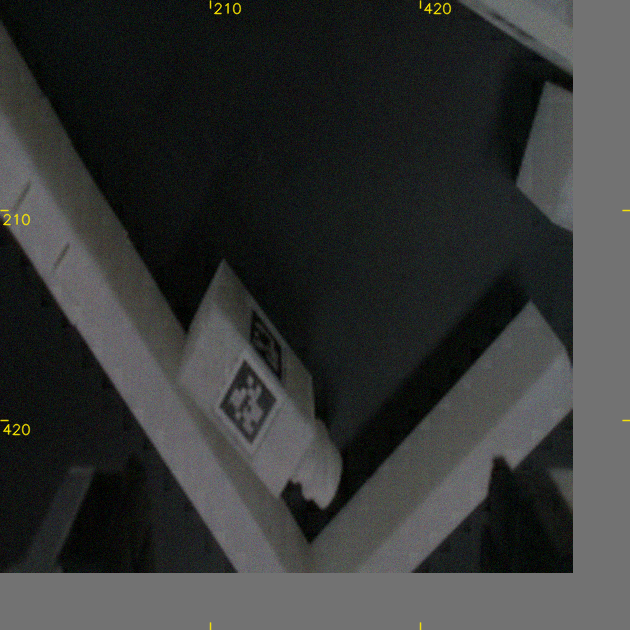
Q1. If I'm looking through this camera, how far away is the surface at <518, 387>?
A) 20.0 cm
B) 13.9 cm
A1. A

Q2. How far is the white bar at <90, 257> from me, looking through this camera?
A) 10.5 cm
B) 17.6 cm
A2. B

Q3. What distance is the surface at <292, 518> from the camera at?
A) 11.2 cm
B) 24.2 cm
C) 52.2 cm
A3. B

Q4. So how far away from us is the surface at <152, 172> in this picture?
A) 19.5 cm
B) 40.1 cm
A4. A

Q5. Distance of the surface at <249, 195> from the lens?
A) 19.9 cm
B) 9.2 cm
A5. A

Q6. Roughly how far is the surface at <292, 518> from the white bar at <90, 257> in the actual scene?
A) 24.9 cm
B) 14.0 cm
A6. B

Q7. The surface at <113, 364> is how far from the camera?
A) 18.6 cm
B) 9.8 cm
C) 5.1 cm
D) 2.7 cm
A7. A

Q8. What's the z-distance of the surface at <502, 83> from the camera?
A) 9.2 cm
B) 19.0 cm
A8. B

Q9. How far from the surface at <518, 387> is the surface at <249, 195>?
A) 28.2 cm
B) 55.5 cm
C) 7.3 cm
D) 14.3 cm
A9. D

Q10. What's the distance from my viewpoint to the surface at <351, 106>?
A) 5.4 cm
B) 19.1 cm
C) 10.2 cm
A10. B

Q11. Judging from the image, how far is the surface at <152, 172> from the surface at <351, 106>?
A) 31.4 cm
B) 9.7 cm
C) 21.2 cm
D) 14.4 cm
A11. B

